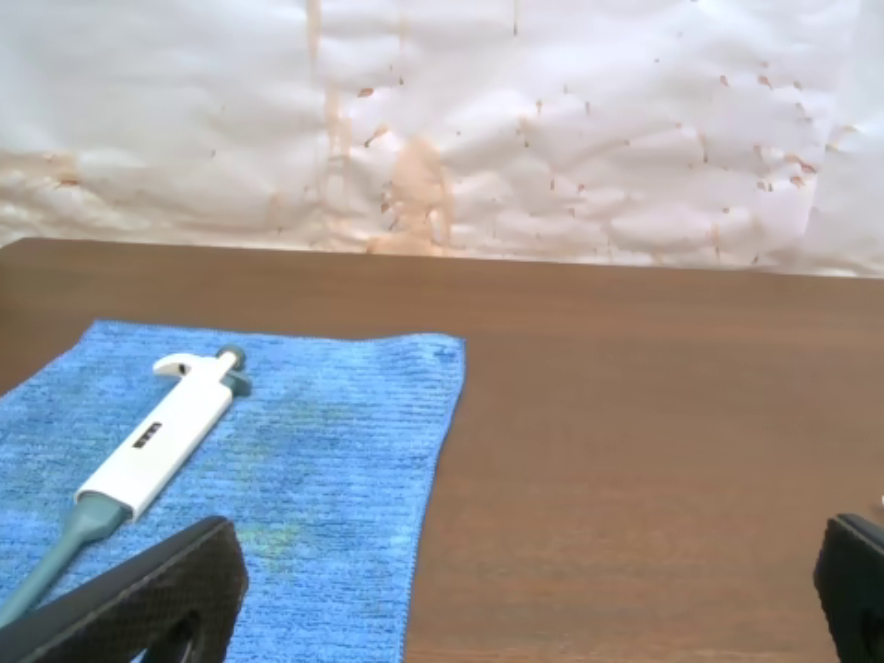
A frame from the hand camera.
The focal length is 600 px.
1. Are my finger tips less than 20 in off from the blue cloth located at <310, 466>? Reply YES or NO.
YES
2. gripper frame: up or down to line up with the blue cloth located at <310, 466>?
down
